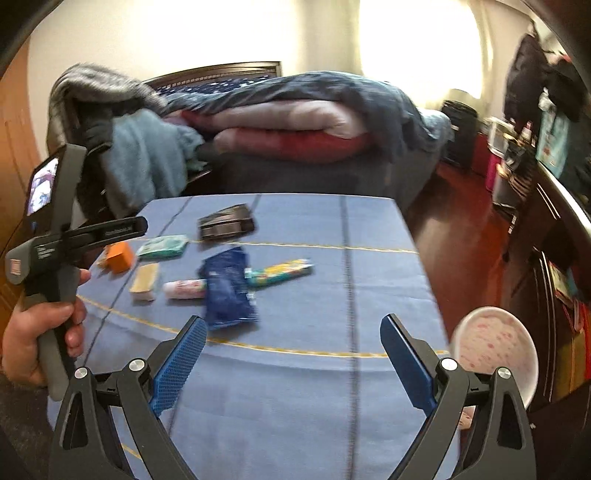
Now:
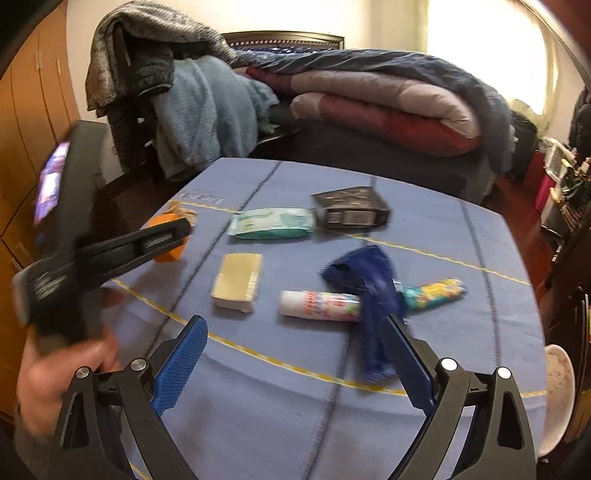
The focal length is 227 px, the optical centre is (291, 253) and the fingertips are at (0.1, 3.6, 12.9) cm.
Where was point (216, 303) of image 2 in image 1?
[135, 298]
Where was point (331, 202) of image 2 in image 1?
[205, 221]
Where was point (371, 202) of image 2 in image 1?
[236, 215]
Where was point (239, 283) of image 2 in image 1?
[144, 282]
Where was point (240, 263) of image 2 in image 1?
[146, 271]
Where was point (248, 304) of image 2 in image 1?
[148, 294]
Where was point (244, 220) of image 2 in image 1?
[146, 245]
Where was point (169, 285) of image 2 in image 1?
[110, 290]
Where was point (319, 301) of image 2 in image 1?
[182, 285]
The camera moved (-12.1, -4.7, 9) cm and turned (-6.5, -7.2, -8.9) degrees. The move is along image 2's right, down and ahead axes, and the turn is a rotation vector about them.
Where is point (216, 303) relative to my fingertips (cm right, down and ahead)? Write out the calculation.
Match in image 1: (135, 298)
Lens distortion: significant, but it mostly cancels in the depth
Without the rotation = (135, 298) rotated by (6.5, 7.2, 8.9) degrees = (172, 249)
Disparity in y = 249 - 303 = -54 px
Pixels from centre = 249 - 253 = -4 px
Depth = (focal length * move down - pixels from centre * move ahead) / disparity = (227 * (-4.7) - (-4) * 9) / (-54) = (-1066.9 - (-36)) / (-54) = -1030.9 / (-54) = 19.1 cm
Right of the camera: about -6.7 cm
Down from the camera: about 4.4 cm
Offset = (right, down, depth) - fingertips = (-6.7, 4.4, 19.1) - (0.1, 3.6, 12.9) = (-6.8, 0.8, 6.2) cm
Between the fingers? no
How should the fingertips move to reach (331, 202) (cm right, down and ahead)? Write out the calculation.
Match in image 1: (205, 221)
Lens distortion: too large to triangulate
Estimated depth: about 24.7 cm
Right of the camera: about 4.4 cm
Down from the camera: about -5.7 cm
Offset = (right, down, depth) - fingertips = (4.4, -5.7, 24.7) - (0.1, 3.6, 12.9) = (4.3, -9.3, 11.8) cm
Between the fingers? no
